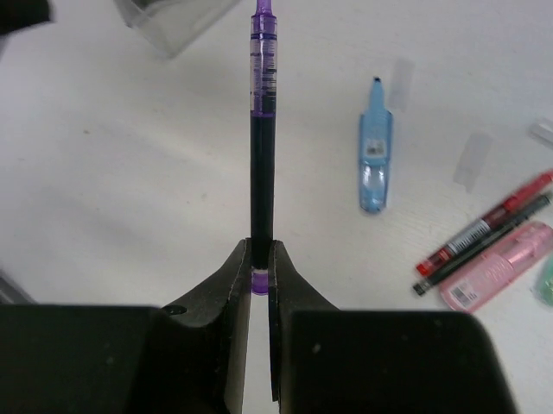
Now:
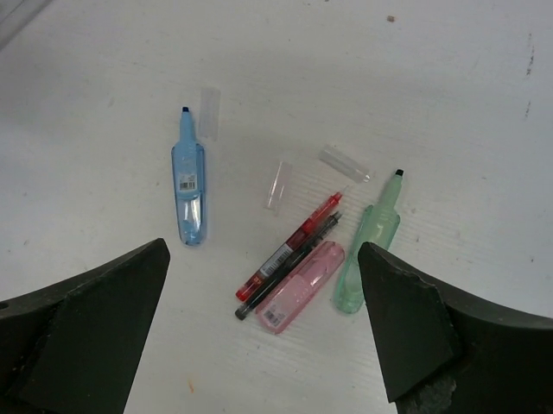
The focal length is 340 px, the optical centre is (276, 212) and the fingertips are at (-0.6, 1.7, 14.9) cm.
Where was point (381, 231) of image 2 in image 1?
out of view
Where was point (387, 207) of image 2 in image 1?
out of view
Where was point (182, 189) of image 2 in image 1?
[369, 154]
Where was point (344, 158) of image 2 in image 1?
out of view
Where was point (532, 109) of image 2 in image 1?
out of view
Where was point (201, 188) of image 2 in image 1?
[387, 155]
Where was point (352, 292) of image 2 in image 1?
out of view
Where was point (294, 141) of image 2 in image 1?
[497, 115]
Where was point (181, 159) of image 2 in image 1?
[369, 126]
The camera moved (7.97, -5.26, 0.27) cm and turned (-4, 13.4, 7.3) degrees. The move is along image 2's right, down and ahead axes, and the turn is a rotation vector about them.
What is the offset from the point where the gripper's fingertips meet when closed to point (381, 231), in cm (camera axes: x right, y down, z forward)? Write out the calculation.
In image 1: out of view, so can't triangulate
Depth ≈ 25.1 cm
Right of the camera = (x − centre x) × depth ÷ focal length = (381 − 276) × 25.1 ÷ 340 = 7.8 cm
Down from the camera = (y − centre y) × depth ÷ focal length = (231 − 212) × 25.1 ÷ 340 = 1.4 cm
Offset = (right, down, depth) − fingertips = (7.8, 1.4, 25.1) − (-0.6, 1.7, 14.9) = (8.4, -0.3, 10.2) cm
Would closing now pinch that exact spot? no
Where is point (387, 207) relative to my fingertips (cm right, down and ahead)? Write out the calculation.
In image 1: out of view, so can't triangulate
Depth ≈ 25.2 cm
Right of the camera = (x − centre x) × depth ÷ focal length = (387 − 276) × 25.2 ÷ 340 = 8.2 cm
Down from the camera = (y − centre y) × depth ÷ focal length = (207 − 212) × 25.2 ÷ 340 = -0.4 cm
Offset = (right, down, depth) − fingertips = (8.2, -0.4, 25.2) − (-0.6, 1.7, 14.9) = (8.8, -2.1, 10.3) cm
Would closing now pinch that exact spot? no
